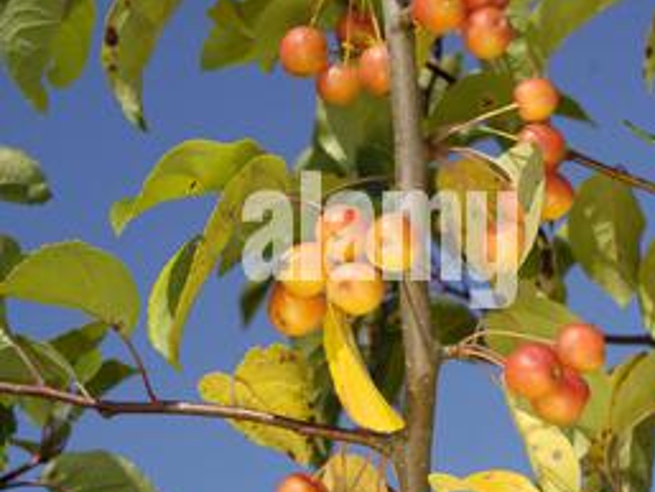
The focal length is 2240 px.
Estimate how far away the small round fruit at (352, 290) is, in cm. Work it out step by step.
Edges: (326, 290), (385, 290)
Actual size ≈ 2.0 cm
Size in the image = 385 - 326 = 59 px
Distance from the camera = focal length * actual size / size in the image = 2240 * 2.0 / 59 = 75.9 cm
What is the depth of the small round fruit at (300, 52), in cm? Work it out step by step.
Edges: (304, 24), (304, 78)
Actual size ≈ 2.2 cm
Size in the image = 78 - 24 = 54 px
Distance from the camera = focal length * actual size / size in the image = 2240 * 2.2 / 54 = 91.3 cm
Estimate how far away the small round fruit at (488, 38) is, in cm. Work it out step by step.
Edges: (488, 7), (488, 62)
Actual size ≈ 2.1 cm
Size in the image = 62 - 7 = 55 px
Distance from the camera = focal length * actual size / size in the image = 2240 * 2.1 / 55 = 85.5 cm
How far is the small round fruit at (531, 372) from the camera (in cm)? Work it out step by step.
Edges: (531, 342), (531, 403)
Actual size ≈ 2.2 cm
Size in the image = 403 - 342 = 61 px
Distance from the camera = focal length * actual size / size in the image = 2240 * 2.2 / 61 = 80.8 cm
